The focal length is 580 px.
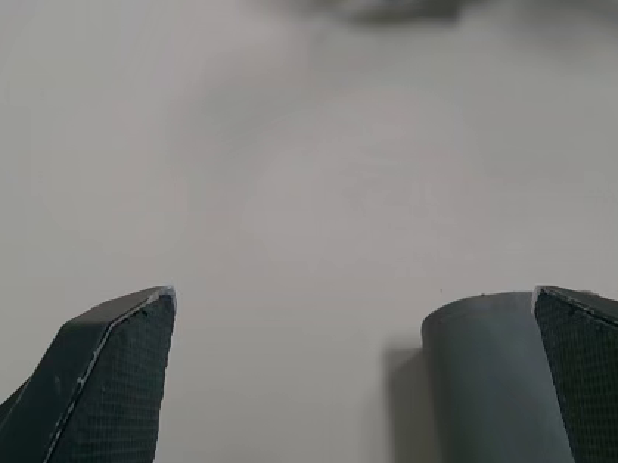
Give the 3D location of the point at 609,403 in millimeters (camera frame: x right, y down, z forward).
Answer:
(41, 23, 78)

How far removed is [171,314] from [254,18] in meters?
0.27

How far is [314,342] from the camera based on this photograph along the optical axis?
197 millimetres

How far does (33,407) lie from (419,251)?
0.584 feet

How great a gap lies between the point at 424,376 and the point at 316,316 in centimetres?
4.2

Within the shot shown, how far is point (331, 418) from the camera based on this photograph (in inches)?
7.07

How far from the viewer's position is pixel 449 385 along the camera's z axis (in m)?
0.17

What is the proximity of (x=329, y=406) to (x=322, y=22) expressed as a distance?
0.22m

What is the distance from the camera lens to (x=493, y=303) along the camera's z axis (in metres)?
0.18

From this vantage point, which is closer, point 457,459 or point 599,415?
point 599,415

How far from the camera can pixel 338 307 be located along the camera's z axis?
207mm

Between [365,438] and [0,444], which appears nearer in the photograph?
[0,444]

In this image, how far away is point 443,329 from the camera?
18.5cm

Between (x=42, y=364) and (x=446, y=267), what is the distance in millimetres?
172

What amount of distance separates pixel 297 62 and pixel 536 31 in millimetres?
128

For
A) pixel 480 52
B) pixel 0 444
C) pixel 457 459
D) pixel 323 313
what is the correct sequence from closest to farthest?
pixel 0 444 → pixel 457 459 → pixel 323 313 → pixel 480 52

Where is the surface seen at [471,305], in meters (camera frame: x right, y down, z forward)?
(0.052, 0.024, 0.185)

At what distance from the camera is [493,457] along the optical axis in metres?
0.15

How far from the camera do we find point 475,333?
178mm

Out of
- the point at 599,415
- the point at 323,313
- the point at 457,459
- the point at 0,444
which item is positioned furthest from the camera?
the point at 323,313

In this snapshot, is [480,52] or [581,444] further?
[480,52]

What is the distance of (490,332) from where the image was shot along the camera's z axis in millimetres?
177

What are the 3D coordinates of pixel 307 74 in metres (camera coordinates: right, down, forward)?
(-0.001, -0.079, 0.298)
